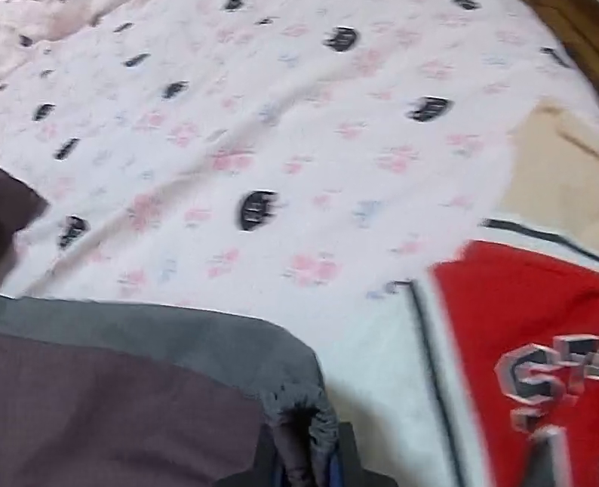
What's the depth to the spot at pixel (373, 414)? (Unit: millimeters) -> 153 millimeters.
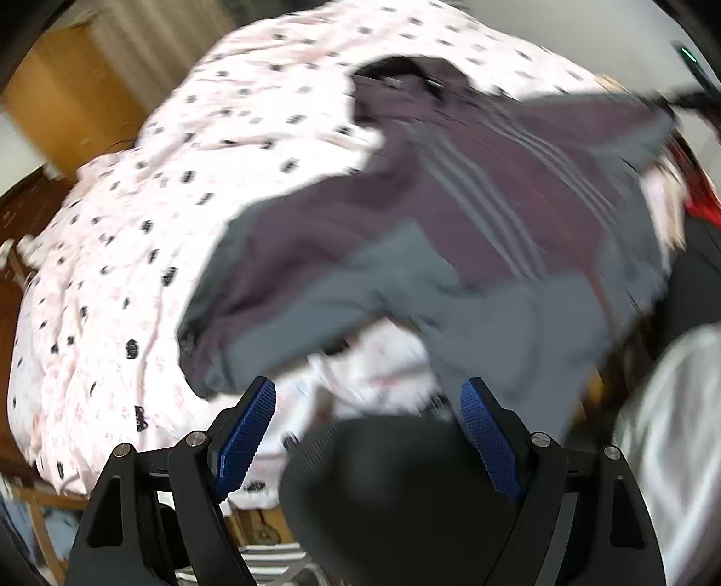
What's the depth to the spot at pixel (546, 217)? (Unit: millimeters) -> 218 millimeters.
